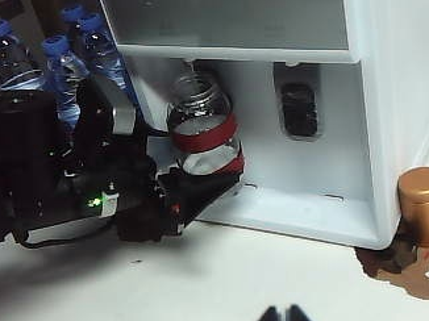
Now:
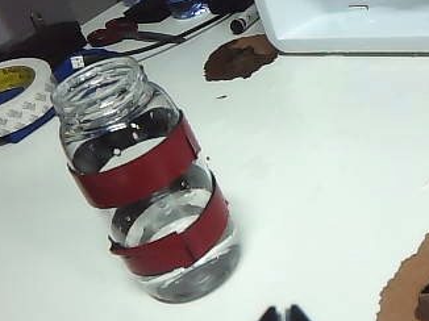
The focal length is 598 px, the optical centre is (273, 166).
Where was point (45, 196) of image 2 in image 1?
out of view
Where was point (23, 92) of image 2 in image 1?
out of view
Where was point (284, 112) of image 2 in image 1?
[195, 286]
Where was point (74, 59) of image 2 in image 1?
out of view
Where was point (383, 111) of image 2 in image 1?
[276, 294]
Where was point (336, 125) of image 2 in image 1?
[240, 306]
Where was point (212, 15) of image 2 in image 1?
hidden
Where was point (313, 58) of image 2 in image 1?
[214, 227]
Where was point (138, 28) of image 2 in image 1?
hidden
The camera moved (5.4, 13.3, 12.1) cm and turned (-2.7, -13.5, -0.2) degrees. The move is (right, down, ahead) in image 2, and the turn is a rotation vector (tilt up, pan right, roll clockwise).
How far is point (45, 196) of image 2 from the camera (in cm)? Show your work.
Match in image 1: out of view, so can't triangulate
Depth by eye ≈ 49.1 cm
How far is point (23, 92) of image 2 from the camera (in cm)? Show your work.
Match in image 1: out of view, so can't triangulate
Depth by eye ≈ 59.6 cm
